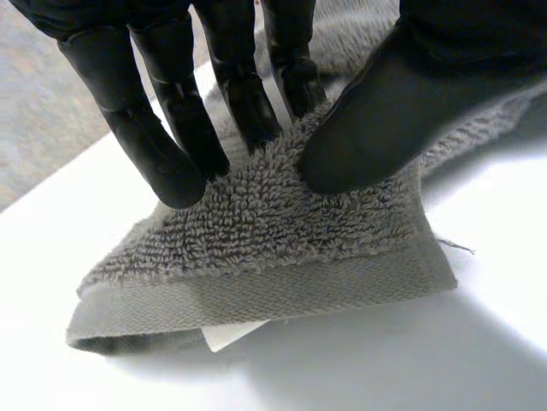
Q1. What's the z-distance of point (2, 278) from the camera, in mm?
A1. 324

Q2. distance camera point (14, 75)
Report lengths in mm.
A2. 505

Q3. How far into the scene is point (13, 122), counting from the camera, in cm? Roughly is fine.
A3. 53

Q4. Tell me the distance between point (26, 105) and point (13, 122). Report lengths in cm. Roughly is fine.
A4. 3

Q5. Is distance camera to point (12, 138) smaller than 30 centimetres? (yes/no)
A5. No.

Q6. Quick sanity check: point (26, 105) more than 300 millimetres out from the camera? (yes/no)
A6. Yes.

